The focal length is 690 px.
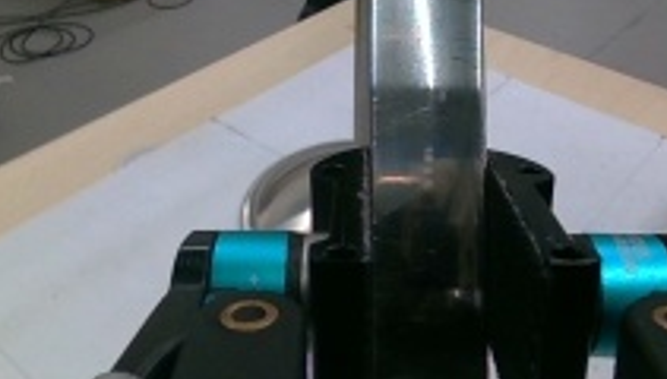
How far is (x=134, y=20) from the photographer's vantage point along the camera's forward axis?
2045 millimetres

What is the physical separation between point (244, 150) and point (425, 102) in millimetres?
384

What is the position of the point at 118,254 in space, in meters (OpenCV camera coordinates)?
(-0.118, 0.036, 0.384)

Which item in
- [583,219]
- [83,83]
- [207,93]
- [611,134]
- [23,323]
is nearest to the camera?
[23,323]

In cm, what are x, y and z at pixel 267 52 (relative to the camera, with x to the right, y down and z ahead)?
(-5.8, -12.1, 60.3)

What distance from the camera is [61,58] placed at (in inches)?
73.29

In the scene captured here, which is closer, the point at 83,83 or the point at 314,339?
the point at 314,339

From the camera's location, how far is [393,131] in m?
0.086

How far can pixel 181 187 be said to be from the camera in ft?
1.413

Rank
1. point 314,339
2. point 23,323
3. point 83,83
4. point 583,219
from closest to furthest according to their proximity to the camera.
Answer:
point 314,339 → point 23,323 → point 583,219 → point 83,83

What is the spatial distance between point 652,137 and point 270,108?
10.85 inches

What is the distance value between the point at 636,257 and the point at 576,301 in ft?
0.034

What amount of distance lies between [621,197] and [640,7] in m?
1.989

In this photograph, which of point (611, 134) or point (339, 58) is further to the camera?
point (339, 58)

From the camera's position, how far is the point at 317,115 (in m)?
0.496

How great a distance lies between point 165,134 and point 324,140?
0.117 metres

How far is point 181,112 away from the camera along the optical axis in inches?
20.63

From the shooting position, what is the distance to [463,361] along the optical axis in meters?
0.083

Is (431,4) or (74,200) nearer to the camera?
(431,4)

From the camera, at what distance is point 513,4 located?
215.2cm

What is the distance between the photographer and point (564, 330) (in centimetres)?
7.2

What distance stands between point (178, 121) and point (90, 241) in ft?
0.477

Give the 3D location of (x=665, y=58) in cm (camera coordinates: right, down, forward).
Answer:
(93.8, -37.1, 188.9)
